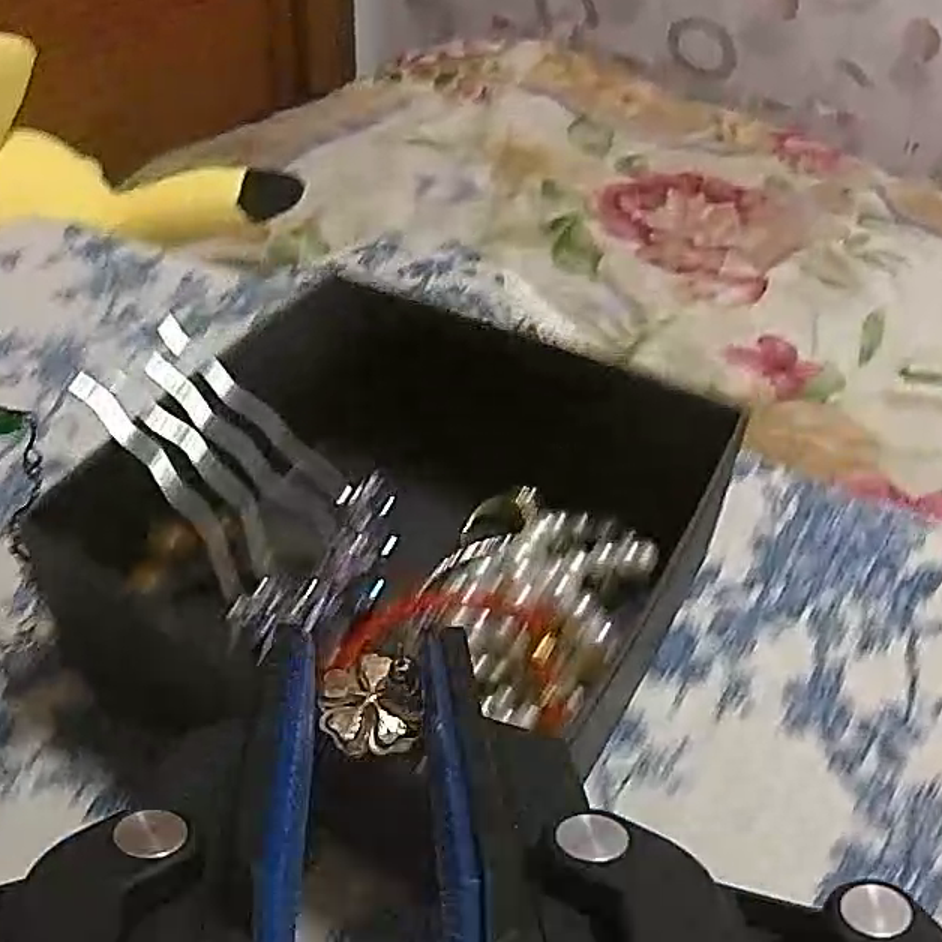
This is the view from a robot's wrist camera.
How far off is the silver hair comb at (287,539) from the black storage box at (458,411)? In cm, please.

6.9

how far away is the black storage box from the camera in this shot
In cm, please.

26.9

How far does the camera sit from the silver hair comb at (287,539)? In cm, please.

22.8

